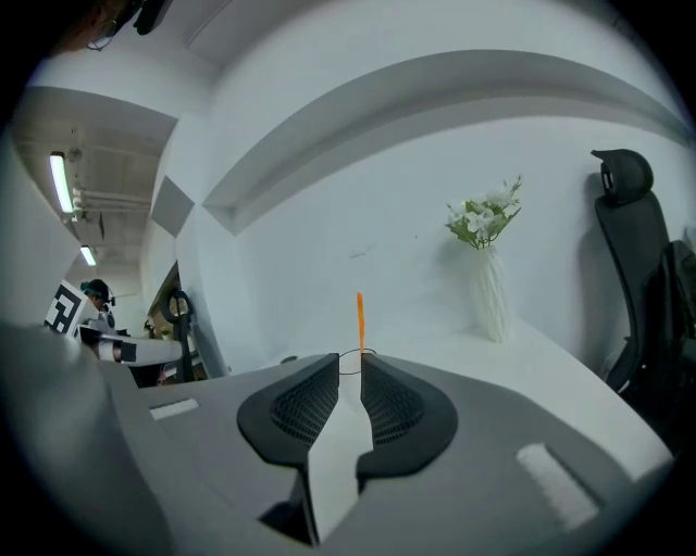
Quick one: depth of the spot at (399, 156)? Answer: 15.9 in.
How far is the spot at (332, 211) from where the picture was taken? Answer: 19.6 in.
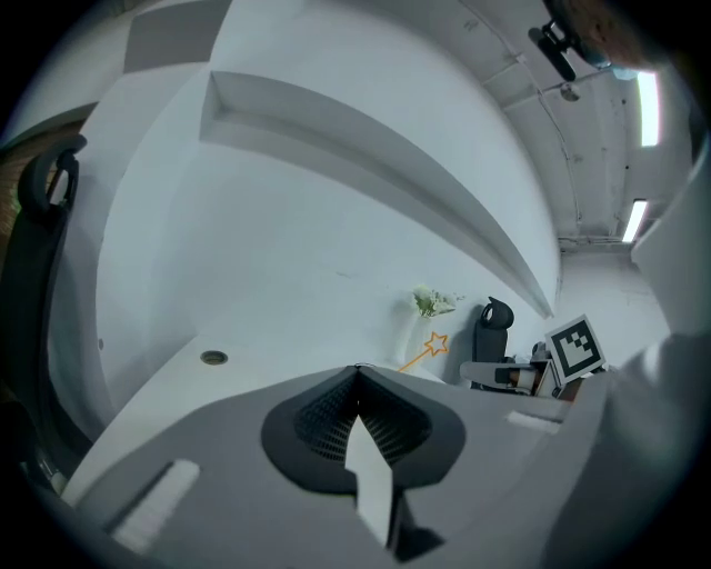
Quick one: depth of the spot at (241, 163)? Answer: 14.6 in.
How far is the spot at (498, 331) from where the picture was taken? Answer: 31.6 in.
